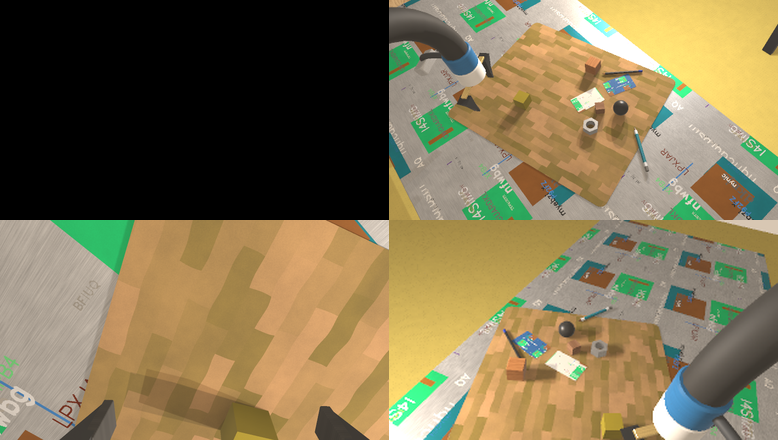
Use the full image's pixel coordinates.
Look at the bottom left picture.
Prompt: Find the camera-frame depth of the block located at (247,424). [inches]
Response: 8.5 in

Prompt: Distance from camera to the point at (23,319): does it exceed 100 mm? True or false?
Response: True

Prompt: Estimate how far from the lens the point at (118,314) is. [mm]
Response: 205 mm

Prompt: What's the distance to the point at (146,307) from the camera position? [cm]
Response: 20.3 cm

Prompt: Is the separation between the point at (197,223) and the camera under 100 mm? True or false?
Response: False

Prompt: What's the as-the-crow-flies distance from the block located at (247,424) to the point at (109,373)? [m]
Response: 0.125 m

